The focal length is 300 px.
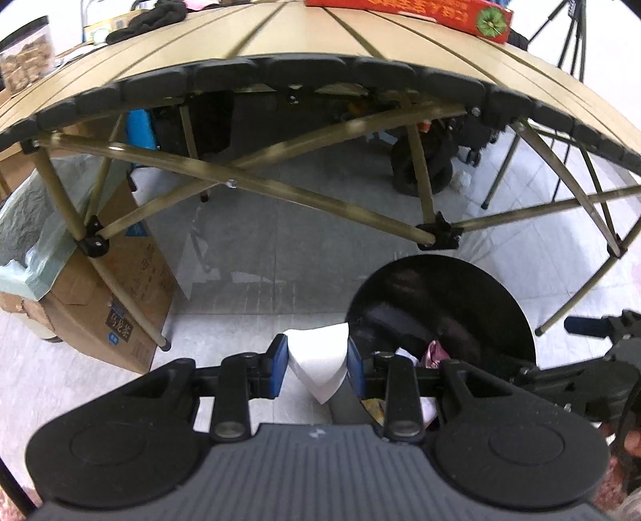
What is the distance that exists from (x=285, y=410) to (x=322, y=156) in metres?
0.748

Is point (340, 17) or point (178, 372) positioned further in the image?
point (340, 17)

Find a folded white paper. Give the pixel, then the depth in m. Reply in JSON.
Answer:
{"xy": [319, 367], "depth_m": 0.127}

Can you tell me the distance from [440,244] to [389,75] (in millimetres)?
230

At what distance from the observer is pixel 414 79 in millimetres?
96

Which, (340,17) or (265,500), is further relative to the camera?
(340,17)

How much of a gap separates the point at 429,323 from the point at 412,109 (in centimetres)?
32.1

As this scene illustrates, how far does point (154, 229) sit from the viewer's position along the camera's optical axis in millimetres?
701

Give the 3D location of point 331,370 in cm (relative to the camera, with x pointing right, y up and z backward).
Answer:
(0.5, -4.5, -12.7)

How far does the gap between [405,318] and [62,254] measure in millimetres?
469

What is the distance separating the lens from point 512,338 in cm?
29.8

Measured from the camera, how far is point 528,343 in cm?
26.8

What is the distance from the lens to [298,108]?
3.676ft

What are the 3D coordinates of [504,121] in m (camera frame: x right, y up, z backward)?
(0.141, 0.112, -0.175)

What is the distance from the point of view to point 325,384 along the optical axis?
0.129 m

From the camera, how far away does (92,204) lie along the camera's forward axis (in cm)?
28.8

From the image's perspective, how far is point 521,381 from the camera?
0.504 feet

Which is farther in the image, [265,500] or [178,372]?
[178,372]
